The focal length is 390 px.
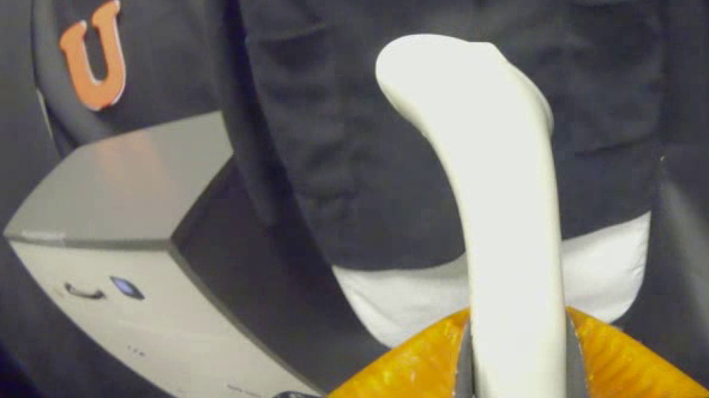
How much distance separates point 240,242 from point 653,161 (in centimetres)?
39.6

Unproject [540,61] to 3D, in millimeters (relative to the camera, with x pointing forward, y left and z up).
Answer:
(245, -132, 118)

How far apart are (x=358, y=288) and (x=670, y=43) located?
1.320 ft

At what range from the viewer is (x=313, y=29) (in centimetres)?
26.1

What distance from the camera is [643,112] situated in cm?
23.9

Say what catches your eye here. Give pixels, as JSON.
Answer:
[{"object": "hanging dark jacket", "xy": [457, 30]}, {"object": "grey cabinet", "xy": [121, 235]}, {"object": "white curved plastic garment steamer", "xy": [500, 199]}]

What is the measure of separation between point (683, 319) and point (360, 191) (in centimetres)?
96.3

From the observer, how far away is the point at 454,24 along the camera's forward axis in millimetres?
244

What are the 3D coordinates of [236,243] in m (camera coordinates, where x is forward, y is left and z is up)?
(0.364, 0.120, -0.050)

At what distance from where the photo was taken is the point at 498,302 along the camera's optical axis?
0.109m

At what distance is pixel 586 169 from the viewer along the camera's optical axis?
27.2 centimetres

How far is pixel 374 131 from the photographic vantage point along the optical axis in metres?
0.295

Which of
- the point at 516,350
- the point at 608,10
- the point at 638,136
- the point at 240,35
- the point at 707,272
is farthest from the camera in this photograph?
the point at 707,272

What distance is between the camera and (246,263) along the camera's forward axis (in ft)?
1.214

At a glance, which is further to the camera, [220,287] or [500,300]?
[220,287]

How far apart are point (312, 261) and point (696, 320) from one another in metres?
0.926

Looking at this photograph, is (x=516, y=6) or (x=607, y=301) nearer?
(x=516, y=6)

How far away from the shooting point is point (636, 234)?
29.3 cm
